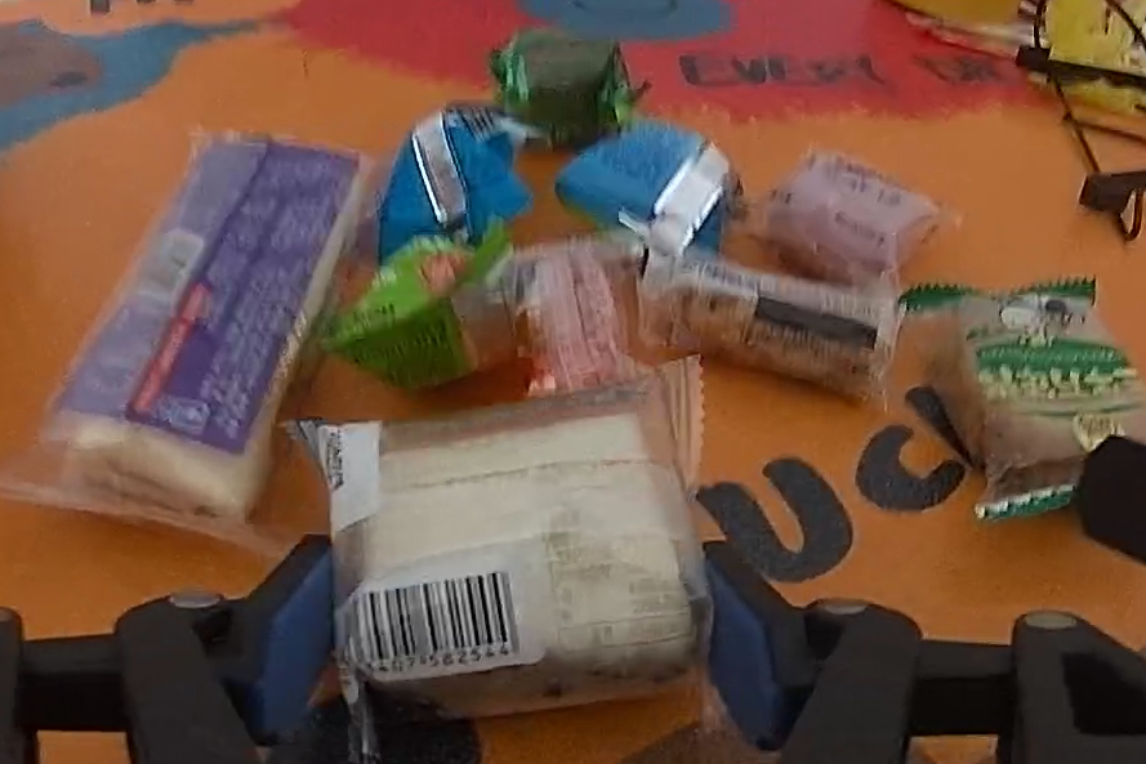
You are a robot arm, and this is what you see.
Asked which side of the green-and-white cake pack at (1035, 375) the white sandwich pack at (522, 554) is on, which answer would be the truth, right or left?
Left
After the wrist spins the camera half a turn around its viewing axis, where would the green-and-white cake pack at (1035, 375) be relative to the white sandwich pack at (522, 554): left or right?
Left
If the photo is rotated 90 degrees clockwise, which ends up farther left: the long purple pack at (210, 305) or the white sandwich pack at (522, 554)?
The white sandwich pack
